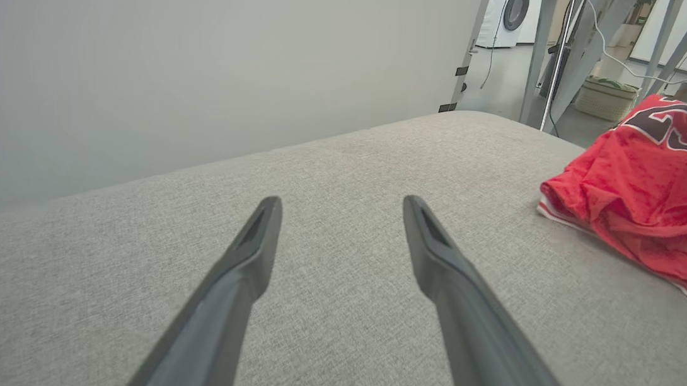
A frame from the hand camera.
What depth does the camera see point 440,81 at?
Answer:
The depth is 30.0 in.
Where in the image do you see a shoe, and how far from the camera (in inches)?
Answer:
There isn't a shoe in this view.
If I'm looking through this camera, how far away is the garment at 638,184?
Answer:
Maybe 11.5 in.
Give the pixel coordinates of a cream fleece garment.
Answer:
I don't see a cream fleece garment.
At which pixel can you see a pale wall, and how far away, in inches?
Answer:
179,63, 16.6 in
